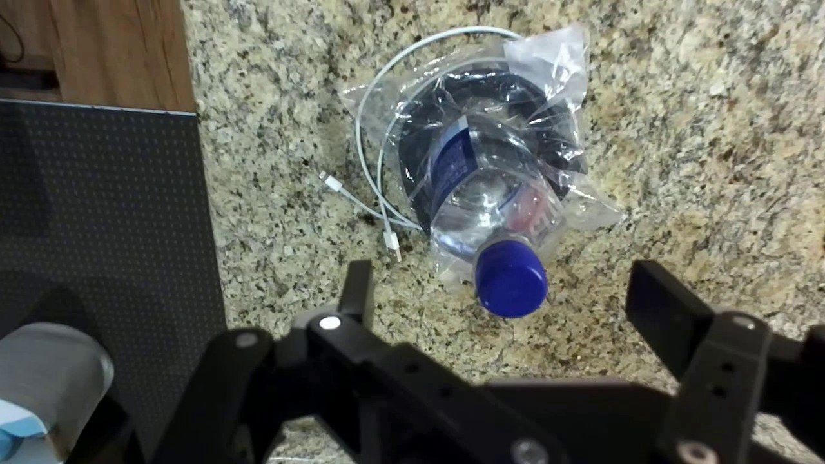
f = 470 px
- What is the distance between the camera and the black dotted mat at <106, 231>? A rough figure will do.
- 137 cm
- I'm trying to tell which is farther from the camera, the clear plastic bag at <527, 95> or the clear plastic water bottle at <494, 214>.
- the clear plastic bag
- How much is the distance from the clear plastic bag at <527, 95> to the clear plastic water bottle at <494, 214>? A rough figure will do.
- 11 cm
